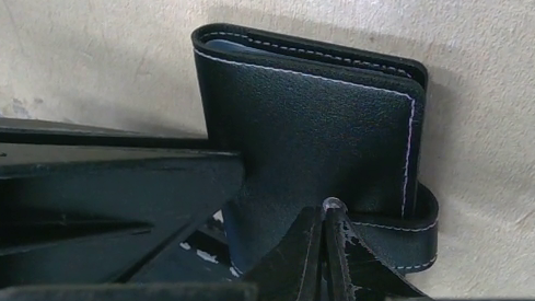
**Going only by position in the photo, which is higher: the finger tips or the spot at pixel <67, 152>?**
The spot at pixel <67, 152>.

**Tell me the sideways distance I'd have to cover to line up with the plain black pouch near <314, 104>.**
0.3 cm to the left.

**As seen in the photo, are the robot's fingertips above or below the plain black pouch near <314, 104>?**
Below.

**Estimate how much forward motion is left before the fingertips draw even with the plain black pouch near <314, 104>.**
Approx. 2.2 cm.

